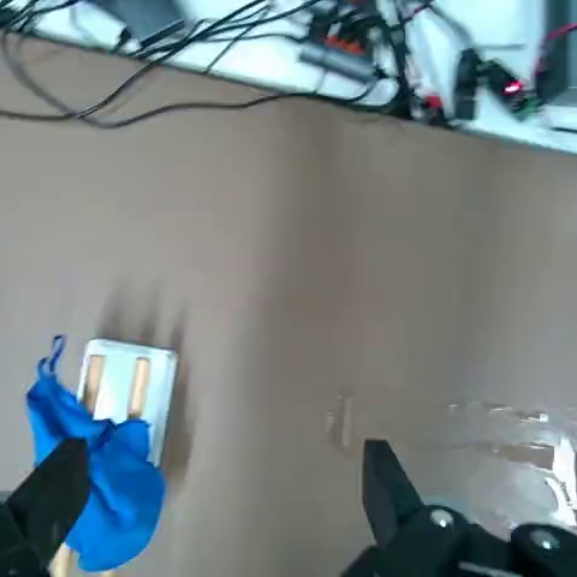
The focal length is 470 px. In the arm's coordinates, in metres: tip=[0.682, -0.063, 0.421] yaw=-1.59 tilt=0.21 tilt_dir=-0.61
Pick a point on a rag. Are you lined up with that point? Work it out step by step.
Rag: at (101, 475)
Going straight down, the gripper lands at: (212, 352)
Gap right in the image: about -0.100 m
Gap up in the image: about -0.095 m
Image right, in the arm's axes = (cos(yaw), sin(yaw)) = (cos(-1.59), sin(-1.59)) = (-0.019, -1.000)
Image up, in the arm's axes = (-sin(yaw), cos(yaw)) = (1.000, -0.019)
Move = gap right * image right + gap up * image up = -0.100 * (-0.019, -1.000) + (-0.095) * (1.000, -0.019) = (-0.093, 0.102) m
Goal = tip + move = (0.682, -0.063) + (-0.093, 0.102) = (0.589, 0.039) m
Length of the move = sqrt((-0.093)^2 + 0.102^2) = 0.138 m
Lined up (within 0.02 m)? 0.138 >= 0.02, so no
